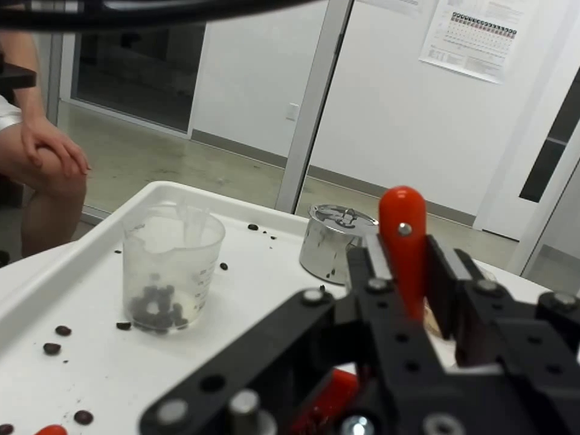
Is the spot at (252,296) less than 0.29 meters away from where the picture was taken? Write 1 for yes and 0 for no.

0

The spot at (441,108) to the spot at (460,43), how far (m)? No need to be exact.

0.4

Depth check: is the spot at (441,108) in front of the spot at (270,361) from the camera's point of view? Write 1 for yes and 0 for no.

0

